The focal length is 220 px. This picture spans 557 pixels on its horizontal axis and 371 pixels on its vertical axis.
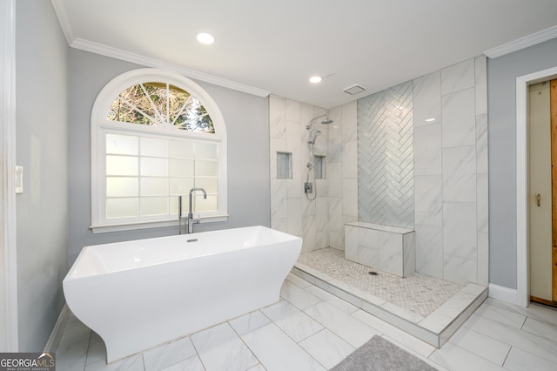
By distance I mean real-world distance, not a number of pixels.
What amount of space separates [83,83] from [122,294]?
6.84ft

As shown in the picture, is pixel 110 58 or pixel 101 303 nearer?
pixel 101 303

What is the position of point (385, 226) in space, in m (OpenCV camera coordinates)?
(1.56, 0.60, 3.21)

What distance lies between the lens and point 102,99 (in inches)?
87.6

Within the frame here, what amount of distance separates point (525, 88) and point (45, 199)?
4.19 metres

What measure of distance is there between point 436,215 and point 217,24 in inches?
126

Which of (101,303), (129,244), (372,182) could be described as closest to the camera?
(101,303)

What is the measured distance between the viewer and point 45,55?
1526mm

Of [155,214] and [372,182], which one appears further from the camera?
[372,182]

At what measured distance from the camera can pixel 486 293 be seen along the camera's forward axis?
235 cm

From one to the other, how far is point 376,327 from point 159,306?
1773mm

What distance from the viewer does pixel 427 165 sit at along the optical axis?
2809mm

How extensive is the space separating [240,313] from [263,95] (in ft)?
9.39

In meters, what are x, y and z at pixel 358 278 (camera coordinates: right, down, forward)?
(0.98, 1.14, 2.69)

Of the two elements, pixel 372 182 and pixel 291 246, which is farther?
pixel 372 182

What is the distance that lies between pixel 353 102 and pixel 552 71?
6.94ft

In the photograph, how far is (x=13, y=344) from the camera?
3.34ft

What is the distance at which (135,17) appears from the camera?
1841mm

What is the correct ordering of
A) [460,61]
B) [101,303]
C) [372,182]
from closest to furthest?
1. [101,303]
2. [460,61]
3. [372,182]

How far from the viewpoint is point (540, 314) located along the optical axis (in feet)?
6.66

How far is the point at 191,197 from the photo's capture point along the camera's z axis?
2729 millimetres

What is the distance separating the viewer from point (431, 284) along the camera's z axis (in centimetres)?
254

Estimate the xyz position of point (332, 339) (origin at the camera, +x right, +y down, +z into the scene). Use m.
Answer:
(0.44, 1.23, 1.76)
